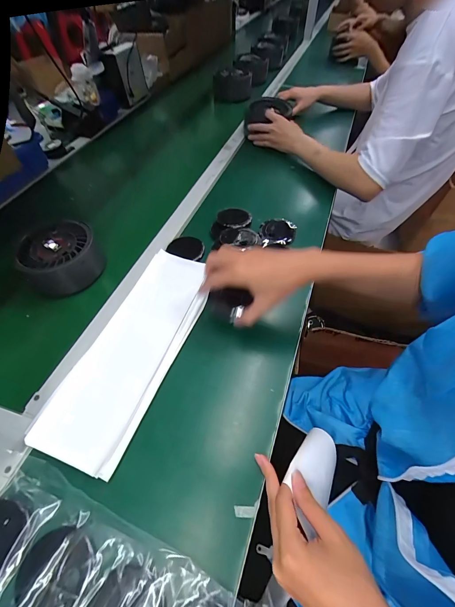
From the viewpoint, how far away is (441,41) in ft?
1.537

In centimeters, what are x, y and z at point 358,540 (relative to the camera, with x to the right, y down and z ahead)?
(18.8, 34.1, 39.5)

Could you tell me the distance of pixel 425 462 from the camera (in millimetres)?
288

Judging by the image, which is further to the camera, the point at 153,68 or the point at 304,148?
the point at 153,68

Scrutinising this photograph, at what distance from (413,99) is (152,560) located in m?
0.851

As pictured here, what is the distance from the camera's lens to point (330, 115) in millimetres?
965

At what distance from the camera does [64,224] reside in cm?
52.4

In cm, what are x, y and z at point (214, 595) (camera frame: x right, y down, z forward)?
(-1.3, 29.5, 27.7)

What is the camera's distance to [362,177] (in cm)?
63.2

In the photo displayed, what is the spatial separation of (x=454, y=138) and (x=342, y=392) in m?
0.619

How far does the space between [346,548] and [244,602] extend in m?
0.118

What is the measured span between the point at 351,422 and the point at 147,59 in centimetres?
136.3

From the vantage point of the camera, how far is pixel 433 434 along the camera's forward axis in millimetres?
297

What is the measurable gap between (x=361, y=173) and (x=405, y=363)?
0.471 metres

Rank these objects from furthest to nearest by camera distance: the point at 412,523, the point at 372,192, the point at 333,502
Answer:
the point at 372,192, the point at 333,502, the point at 412,523

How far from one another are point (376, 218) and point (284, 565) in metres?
0.817

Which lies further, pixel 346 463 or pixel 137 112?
pixel 137 112

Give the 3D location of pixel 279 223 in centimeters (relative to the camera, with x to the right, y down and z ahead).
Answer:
(11.8, -17.8, 61.6)

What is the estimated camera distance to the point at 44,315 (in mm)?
590

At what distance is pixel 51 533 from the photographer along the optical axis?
30.7 cm

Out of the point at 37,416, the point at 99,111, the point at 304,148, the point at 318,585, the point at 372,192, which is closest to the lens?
the point at 318,585

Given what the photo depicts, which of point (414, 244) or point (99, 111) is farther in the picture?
point (414, 244)

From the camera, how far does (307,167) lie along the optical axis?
771mm
